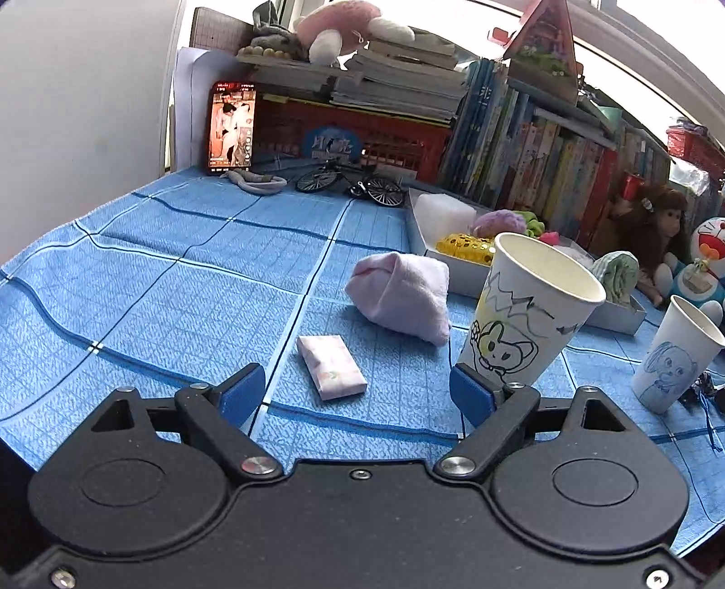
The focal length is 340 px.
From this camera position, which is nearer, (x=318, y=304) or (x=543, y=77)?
(x=318, y=304)

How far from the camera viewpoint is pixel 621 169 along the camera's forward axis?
21.29 inches

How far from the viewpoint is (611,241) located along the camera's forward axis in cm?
56.0

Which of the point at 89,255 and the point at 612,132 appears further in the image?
the point at 612,132

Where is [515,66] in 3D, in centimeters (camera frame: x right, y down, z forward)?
(29.3, -41.4, 49.0)

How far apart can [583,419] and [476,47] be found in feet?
2.67

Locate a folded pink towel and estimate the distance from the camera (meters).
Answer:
(401,299), 0.212 meters

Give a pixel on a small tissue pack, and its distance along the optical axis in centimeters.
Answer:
[332, 366], 18.0 centimeters

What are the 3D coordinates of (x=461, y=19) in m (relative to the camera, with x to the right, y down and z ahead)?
(0.240, -0.630, 0.590)

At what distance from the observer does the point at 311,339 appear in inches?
7.64

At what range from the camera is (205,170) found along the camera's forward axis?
18.33 inches

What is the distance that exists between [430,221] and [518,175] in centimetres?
33.4

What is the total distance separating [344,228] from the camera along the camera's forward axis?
0.37 metres

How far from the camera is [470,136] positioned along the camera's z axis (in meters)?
0.53

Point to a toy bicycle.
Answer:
[351, 181]

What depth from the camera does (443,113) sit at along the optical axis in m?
0.49

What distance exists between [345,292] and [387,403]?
90 mm

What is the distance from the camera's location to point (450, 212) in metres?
0.37

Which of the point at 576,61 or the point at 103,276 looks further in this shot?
the point at 576,61

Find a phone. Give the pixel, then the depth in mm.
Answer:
(232, 127), 474 mm

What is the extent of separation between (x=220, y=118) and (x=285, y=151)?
0.14 metres
